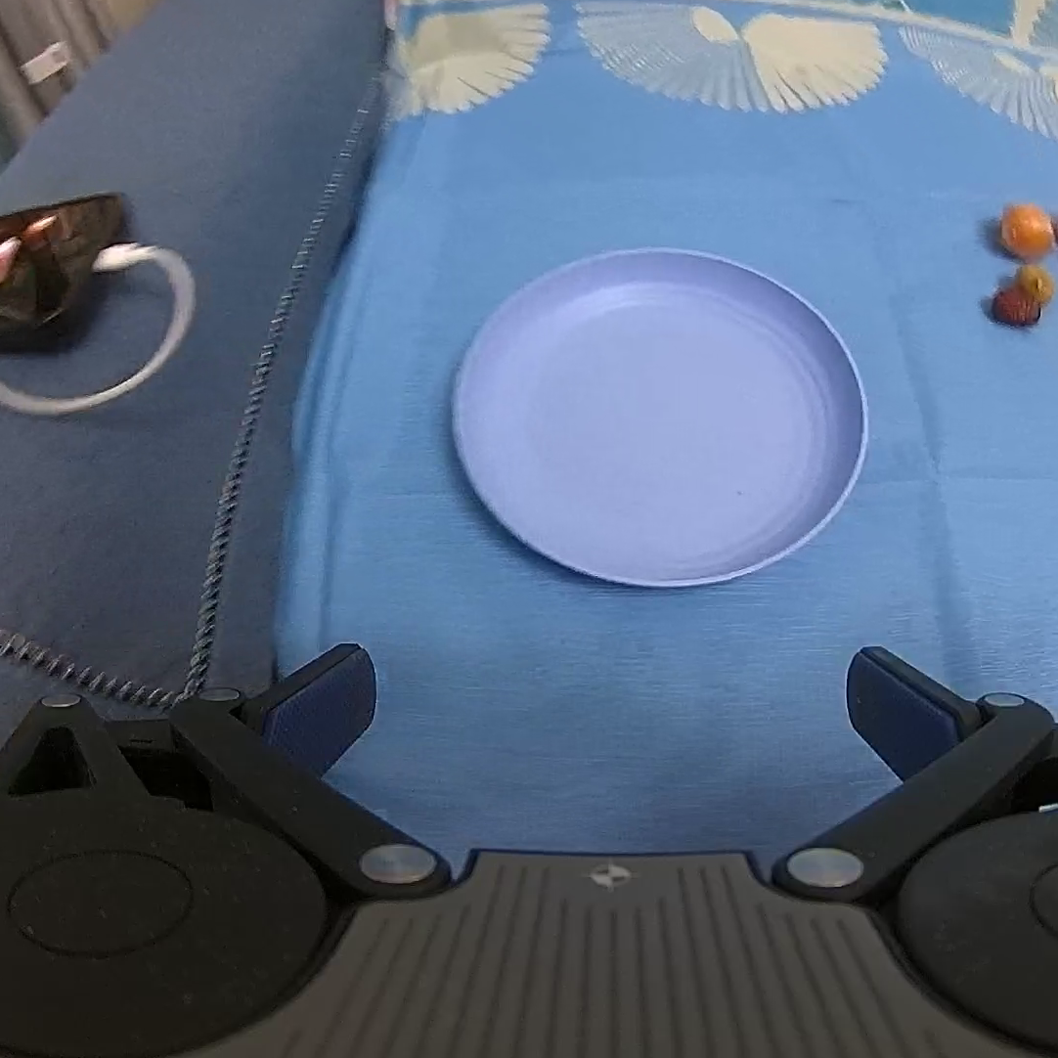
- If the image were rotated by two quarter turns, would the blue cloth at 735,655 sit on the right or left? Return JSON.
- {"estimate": "left"}
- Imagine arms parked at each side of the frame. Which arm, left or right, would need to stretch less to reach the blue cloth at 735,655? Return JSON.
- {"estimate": "right"}
